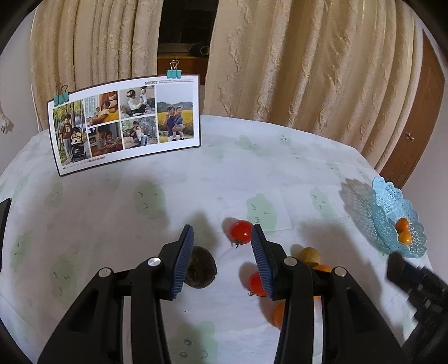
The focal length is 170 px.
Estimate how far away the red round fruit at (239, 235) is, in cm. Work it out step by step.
True size ≈ 3.1 cm
Edge pixels: (238, 246), (242, 220)
Size in pixels = √((242 - 238)² + (246 - 220)²) = 26 px
Depth = focal length × true size / size in pixels = 170 × 3.1 / 26 = 20.3 cm
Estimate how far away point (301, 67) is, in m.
0.455
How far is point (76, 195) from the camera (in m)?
0.199
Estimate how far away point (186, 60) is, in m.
0.519
